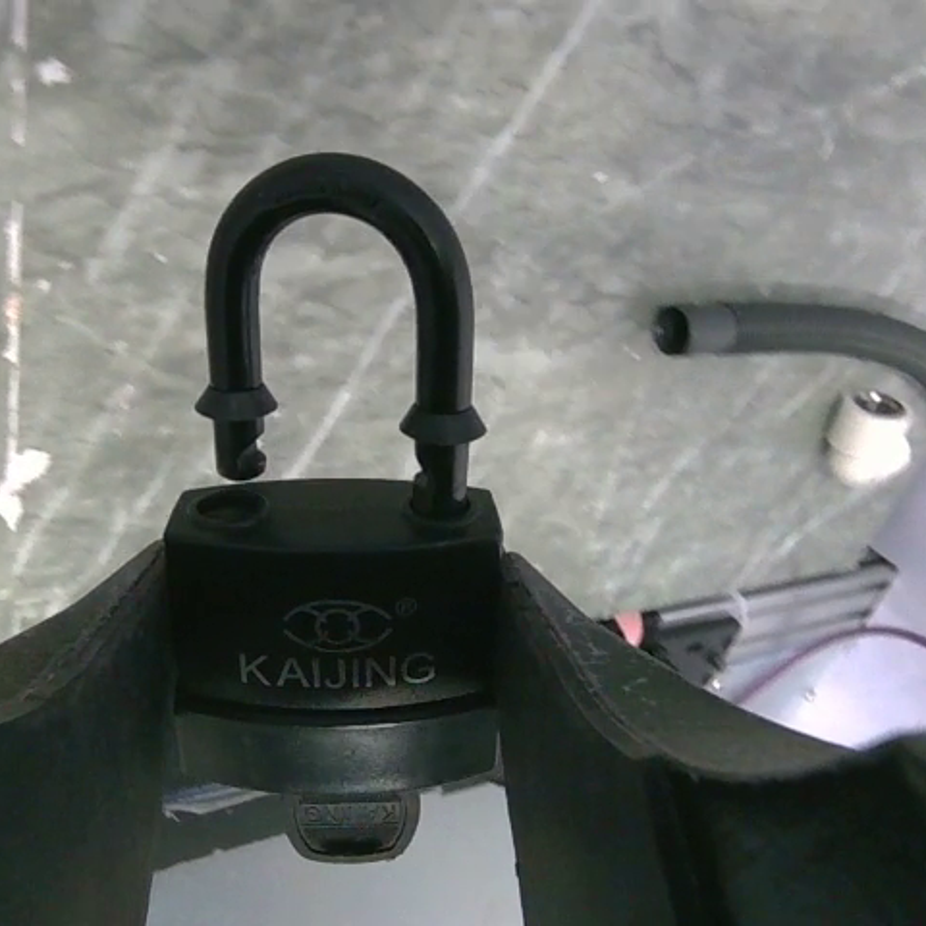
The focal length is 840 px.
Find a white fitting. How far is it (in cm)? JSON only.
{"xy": [867, 438], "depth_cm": 48.2}
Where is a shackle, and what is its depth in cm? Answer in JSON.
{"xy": [323, 184], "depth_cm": 11.3}
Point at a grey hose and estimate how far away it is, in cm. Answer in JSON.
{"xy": [747, 326], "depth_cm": 38.4}
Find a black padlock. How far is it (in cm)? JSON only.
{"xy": [332, 573], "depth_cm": 12.3}
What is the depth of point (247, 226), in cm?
11.6
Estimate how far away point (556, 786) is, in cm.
9.5
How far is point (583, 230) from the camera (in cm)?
33.6
